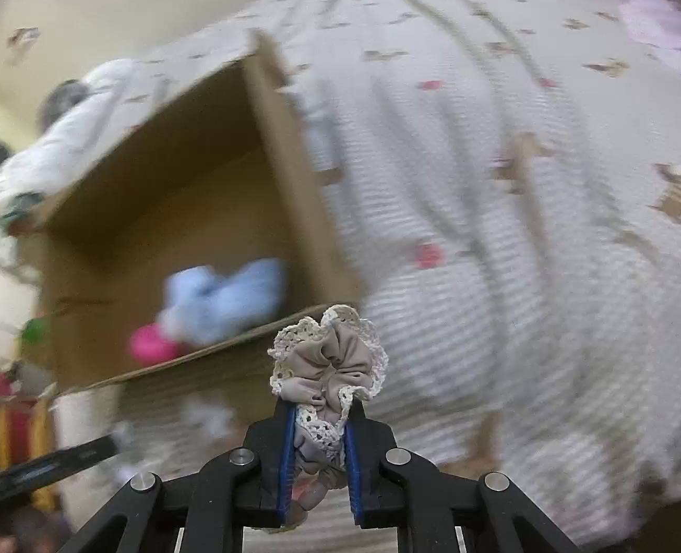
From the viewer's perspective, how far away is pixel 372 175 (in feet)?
0.91

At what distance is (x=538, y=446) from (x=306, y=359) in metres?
0.14

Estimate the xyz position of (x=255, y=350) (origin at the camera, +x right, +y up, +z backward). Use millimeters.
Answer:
(-63, -54, -229)

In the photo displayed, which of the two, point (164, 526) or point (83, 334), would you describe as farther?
point (83, 334)

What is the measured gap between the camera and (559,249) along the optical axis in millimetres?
162

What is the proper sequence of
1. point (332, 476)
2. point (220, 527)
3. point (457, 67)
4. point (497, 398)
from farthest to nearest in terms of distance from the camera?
point (457, 67) → point (497, 398) → point (332, 476) → point (220, 527)

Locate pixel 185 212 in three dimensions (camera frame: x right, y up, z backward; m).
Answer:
(-0.162, 0.072, -0.308)

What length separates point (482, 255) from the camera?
193mm

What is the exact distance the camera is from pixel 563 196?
0.573ft

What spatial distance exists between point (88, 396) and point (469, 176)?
0.49 meters

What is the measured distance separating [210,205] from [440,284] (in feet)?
0.76

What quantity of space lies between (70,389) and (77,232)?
0.18 meters

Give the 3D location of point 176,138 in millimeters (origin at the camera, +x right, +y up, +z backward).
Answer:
(-139, 125, -235)

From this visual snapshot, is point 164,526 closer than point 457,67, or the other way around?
point 164,526

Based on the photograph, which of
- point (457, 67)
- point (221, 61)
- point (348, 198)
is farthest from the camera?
point (221, 61)

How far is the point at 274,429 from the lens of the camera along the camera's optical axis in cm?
8.7

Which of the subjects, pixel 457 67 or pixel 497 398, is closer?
pixel 497 398

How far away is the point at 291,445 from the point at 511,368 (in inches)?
5.15

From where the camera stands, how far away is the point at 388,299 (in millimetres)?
205

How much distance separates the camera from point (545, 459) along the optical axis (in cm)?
12.9

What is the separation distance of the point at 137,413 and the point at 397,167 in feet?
1.13

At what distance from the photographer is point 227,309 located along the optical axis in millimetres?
205

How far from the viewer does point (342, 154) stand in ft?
0.98
